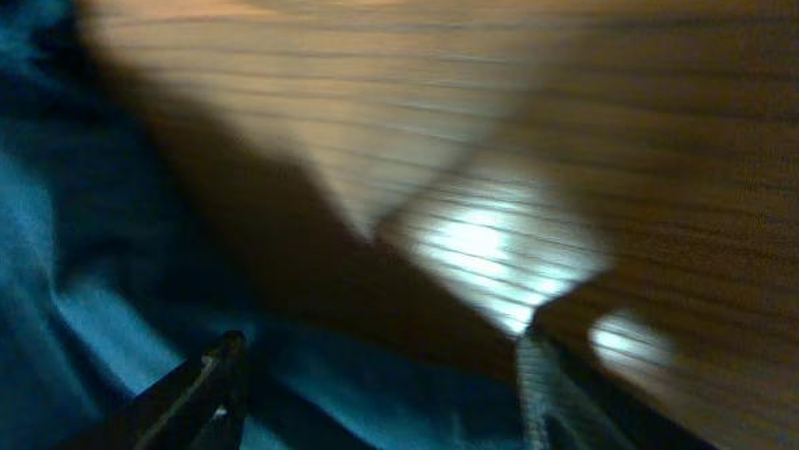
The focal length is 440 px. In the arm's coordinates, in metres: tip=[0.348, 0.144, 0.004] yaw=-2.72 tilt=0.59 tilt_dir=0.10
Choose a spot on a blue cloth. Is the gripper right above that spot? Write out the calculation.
Blue cloth: at (97, 288)
Where the gripper would land: (421, 328)
Offset right in the picture ≈ -0.086 m
Offset up in the picture ≈ 0.001 m
Picture right, in the arm's axes = (cos(yaw), sin(yaw)) = (cos(-2.72), sin(-2.72)) = (-0.912, -0.409)
Picture up, in the arm's axes = (-sin(yaw), cos(yaw)) = (0.409, -0.912)
Move = offset right * picture right + offset up * picture up = -0.086 * (-0.912, -0.409) + 0.001 * (0.409, -0.912) = (0.079, 0.034) m
Target = tip + move = (0.348, 0.144) + (0.079, 0.034) = (0.427, 0.178) m
Distance to move = sqrt(0.079^2 + 0.034^2) = 0.086 m
Lined up (within 0.02 m)? 0.086 >= 0.02, so no
